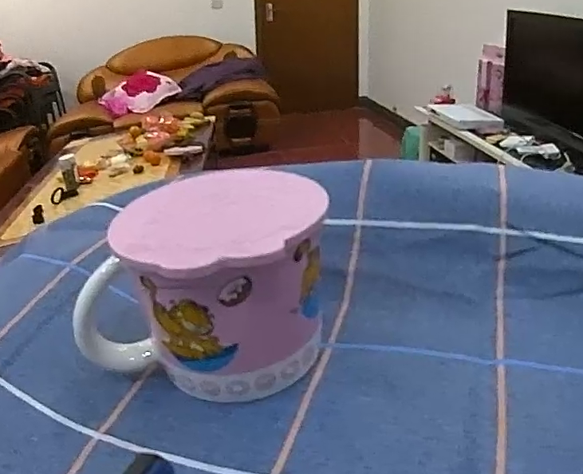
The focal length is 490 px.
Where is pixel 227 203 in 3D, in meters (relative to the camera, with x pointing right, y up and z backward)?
(-0.030, 0.016, -0.225)

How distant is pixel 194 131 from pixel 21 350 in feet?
6.385

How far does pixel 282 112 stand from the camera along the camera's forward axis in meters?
4.267

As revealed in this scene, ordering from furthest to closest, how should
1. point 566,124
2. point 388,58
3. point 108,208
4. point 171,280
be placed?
point 388,58, point 566,124, point 108,208, point 171,280

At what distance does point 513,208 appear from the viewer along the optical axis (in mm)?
276

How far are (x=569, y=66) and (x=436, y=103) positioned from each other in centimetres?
80.9

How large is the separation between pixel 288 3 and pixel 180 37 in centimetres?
95.5

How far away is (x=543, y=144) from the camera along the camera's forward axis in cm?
162.4

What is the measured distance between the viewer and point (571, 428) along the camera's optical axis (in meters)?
0.177

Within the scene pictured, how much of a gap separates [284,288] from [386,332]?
81 millimetres

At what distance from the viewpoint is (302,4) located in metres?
3.896

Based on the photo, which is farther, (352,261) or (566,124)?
(566,124)

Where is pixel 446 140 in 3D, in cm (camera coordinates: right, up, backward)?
(68.1, 45.0, -210.8)

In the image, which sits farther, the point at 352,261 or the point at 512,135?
the point at 512,135

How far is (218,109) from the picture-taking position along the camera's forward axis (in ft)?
10.085

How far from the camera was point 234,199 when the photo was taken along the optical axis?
228 mm

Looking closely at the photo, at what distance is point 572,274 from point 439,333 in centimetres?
9.1

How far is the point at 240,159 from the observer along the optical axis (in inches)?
125.04

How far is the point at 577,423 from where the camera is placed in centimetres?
18.0

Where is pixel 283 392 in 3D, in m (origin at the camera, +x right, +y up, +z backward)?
(-0.005, -0.073, -0.224)

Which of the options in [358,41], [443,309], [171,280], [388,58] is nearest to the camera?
[171,280]

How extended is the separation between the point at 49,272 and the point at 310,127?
12.203 ft

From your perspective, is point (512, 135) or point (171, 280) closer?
point (171, 280)
